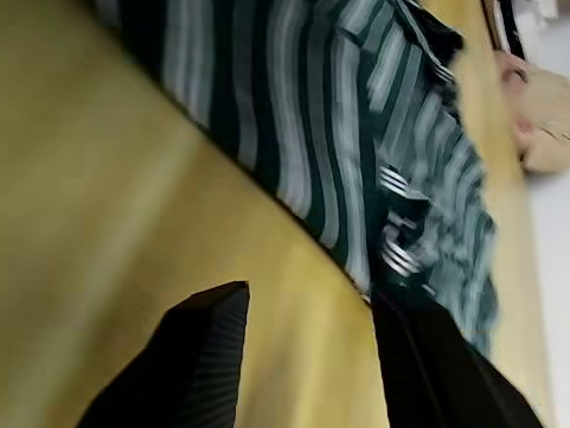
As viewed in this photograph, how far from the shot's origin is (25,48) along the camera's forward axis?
0.092m

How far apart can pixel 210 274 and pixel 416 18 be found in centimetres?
30.9

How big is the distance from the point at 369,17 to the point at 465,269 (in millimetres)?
210

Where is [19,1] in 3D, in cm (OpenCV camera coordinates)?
(-6.1, -4.9, 9.4)

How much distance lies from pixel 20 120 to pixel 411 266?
193 millimetres

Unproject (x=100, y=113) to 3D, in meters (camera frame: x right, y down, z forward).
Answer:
(-0.048, -0.026, 0.102)

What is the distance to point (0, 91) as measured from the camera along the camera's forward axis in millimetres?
85

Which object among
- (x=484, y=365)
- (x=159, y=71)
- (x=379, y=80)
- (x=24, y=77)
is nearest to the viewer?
(x=484, y=365)

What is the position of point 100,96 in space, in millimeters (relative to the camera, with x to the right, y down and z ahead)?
(-48, -30, 103)

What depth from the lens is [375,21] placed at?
252 millimetres

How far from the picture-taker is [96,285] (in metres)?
0.090

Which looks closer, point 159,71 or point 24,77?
point 24,77

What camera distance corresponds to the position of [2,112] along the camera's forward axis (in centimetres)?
8.5

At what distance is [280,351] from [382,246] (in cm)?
9.4

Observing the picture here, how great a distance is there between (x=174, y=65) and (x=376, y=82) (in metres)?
0.149

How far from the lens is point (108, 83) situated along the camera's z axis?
10.6 centimetres

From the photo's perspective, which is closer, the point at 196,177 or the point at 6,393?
the point at 6,393

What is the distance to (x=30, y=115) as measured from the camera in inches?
3.50

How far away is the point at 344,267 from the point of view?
0.555 feet

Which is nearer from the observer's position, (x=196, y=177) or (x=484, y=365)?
(x=484, y=365)

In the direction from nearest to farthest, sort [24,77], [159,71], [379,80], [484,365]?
[484,365] → [24,77] → [159,71] → [379,80]

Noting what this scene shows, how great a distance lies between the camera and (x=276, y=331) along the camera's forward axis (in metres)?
0.131

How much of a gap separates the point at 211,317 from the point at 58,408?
0.126 ft
